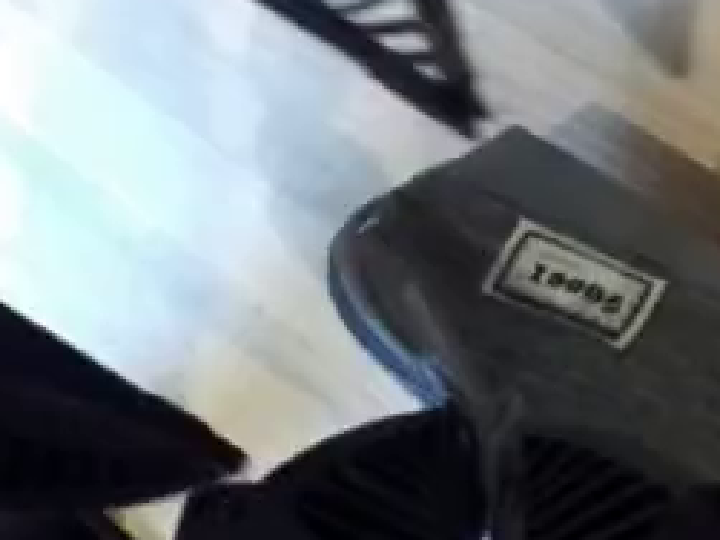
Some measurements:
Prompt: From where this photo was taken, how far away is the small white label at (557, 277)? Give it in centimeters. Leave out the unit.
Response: 22.4

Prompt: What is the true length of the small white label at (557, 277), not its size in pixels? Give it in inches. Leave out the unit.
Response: 1.3

